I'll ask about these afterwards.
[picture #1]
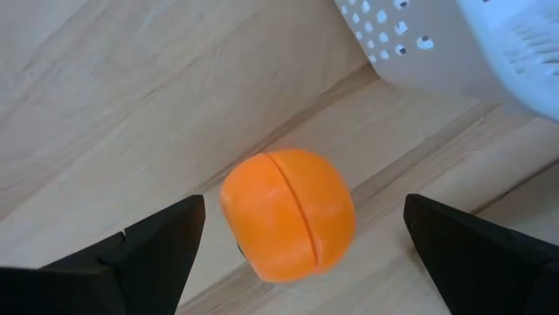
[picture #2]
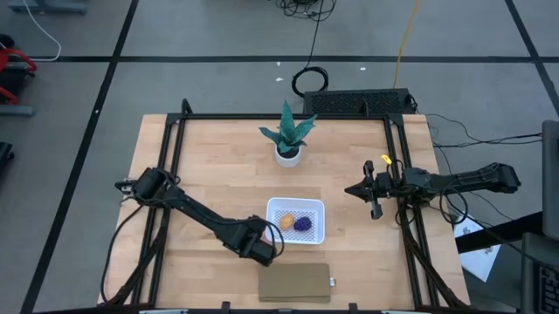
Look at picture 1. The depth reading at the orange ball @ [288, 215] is 97 millimeters.
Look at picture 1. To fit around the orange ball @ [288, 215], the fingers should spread 45 millimeters.
